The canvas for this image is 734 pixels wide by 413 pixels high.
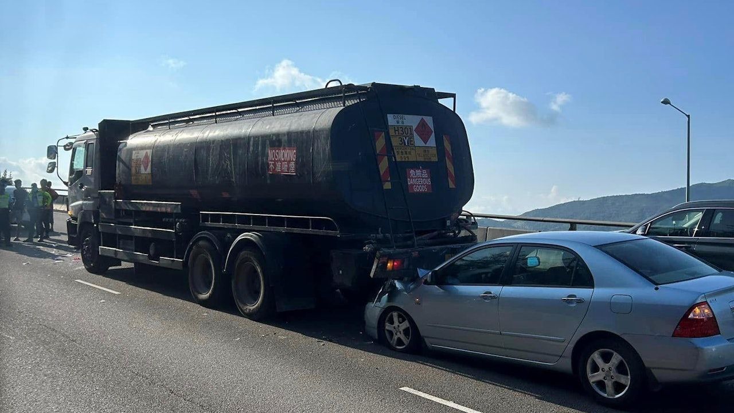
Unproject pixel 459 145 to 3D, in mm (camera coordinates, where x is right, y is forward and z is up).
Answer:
(1363, 10055, 896)

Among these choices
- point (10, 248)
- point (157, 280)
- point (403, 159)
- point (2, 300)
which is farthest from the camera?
point (10, 248)

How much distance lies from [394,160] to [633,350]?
432 centimetres

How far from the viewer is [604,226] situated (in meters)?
13.5

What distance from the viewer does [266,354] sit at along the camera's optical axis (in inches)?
302

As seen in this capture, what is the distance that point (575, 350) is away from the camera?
19.4 ft

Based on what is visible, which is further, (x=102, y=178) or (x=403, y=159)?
(x=102, y=178)

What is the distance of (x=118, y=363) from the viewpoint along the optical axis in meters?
7.13

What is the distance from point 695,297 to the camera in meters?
5.32

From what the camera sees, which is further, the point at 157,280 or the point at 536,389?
the point at 157,280

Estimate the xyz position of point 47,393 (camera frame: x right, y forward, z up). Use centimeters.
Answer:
(-288, 613, -169)

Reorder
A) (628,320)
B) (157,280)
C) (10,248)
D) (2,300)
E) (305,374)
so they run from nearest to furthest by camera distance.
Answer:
(628,320) → (305,374) → (2,300) → (157,280) → (10,248)

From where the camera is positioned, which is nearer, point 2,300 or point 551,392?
point 551,392

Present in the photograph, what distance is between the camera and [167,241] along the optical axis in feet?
39.8

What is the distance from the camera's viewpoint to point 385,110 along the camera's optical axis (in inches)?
357

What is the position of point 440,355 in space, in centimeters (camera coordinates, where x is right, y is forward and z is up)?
(82, 760, -167)

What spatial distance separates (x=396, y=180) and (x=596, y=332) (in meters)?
3.89

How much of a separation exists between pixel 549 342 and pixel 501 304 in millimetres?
611

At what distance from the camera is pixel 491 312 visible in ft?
21.6

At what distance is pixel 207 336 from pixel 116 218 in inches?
239

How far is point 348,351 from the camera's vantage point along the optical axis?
781 centimetres

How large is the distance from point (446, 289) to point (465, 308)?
356mm

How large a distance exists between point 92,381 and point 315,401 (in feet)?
7.41
